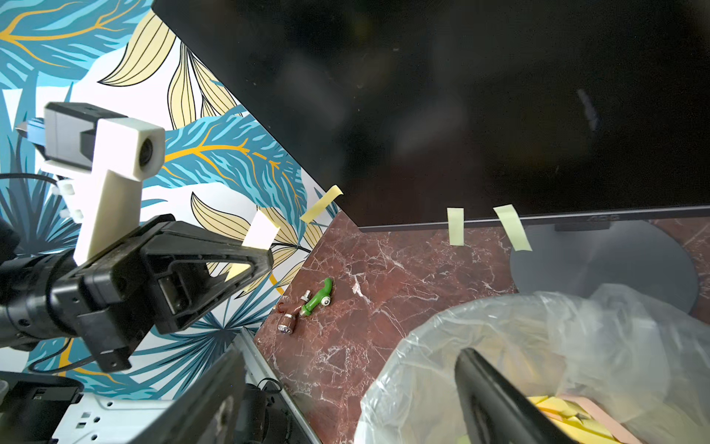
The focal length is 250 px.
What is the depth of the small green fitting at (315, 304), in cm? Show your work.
Actual size ≈ 9.5 cm
Endpoints: (306, 316), (332, 285)
Apparent size = √((332 − 306)² + (316 − 285)²) = 40 px
Depth = focal length × actual size ÷ apparent size = 250 × 9.5 ÷ 40 = 59.4 cm
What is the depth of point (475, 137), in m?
0.226
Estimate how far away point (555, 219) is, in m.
0.277
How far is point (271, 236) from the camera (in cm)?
19.1
